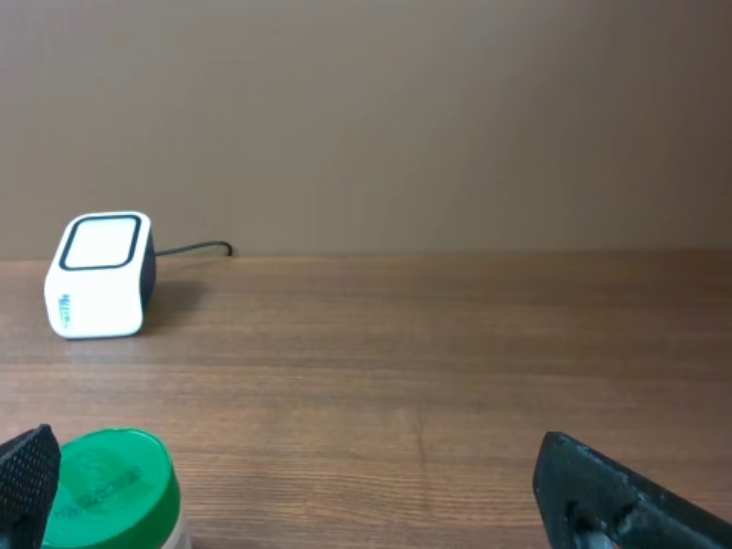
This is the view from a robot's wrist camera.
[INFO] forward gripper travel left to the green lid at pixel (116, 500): 0.07m
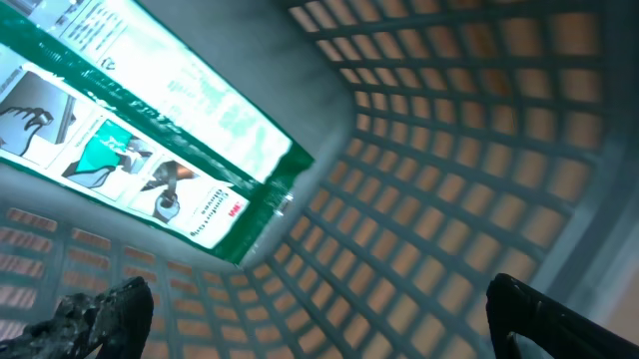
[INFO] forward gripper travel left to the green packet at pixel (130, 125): 0.16m
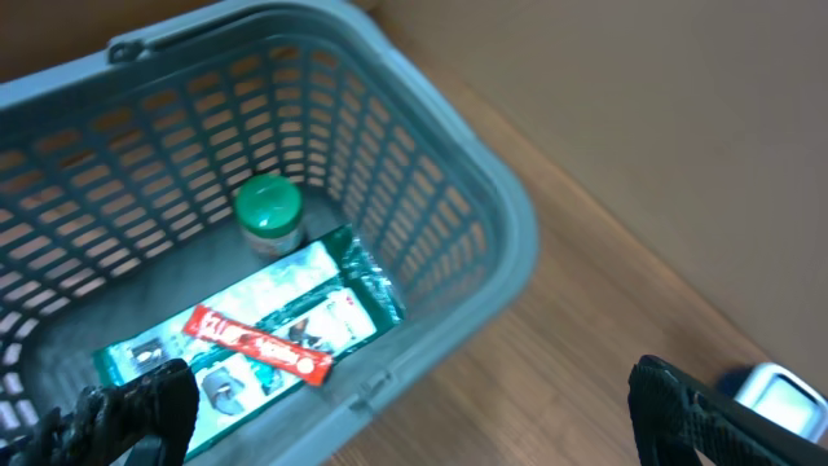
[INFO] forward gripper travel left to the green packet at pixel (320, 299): 0.32m
